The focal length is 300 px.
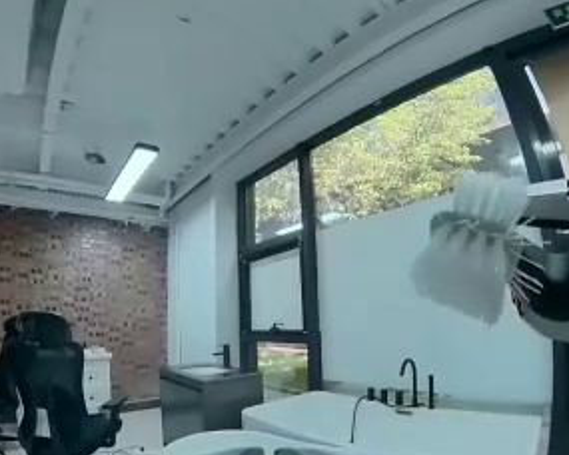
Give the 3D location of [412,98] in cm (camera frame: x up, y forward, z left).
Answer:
(162.1, 355.8, -154.4)

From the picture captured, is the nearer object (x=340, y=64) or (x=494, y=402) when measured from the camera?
(x=494, y=402)

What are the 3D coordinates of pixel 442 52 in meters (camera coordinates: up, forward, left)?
(2.007, 3.062, -1.722)

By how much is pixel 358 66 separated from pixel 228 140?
2452mm

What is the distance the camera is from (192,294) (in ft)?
18.378

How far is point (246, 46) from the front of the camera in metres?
3.572

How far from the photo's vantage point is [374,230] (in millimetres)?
3565

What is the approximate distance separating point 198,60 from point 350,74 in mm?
1878

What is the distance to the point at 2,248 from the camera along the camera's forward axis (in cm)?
462.3

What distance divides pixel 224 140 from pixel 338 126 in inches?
78.74

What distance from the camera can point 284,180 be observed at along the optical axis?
506.4 centimetres

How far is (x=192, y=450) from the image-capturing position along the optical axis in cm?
161.2

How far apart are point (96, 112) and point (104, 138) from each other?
65.2cm

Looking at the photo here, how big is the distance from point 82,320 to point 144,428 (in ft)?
8.433

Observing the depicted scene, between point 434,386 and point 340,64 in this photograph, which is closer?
point 434,386

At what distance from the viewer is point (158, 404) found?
556.3 cm

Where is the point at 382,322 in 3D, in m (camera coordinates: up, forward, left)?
(-1.036, 3.178, -1.109)

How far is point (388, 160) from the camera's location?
3.658 m

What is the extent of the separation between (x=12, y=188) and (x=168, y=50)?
445.0 cm

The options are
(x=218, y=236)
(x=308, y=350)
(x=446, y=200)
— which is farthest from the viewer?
(x=218, y=236)

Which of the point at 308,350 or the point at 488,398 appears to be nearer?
the point at 488,398

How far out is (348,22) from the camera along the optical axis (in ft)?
10.776

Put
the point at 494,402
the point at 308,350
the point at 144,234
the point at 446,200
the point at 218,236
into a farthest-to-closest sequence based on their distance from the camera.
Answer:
the point at 144,234, the point at 218,236, the point at 308,350, the point at 446,200, the point at 494,402
